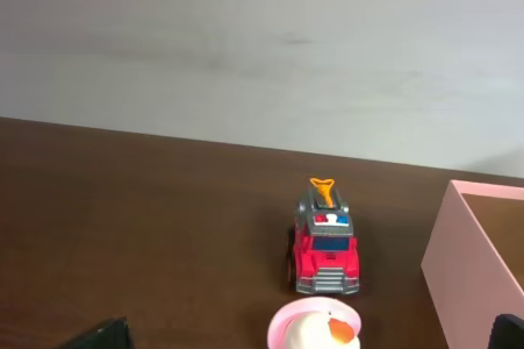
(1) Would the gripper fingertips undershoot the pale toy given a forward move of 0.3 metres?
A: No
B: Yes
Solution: A
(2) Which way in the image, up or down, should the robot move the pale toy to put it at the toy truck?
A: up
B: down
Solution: A
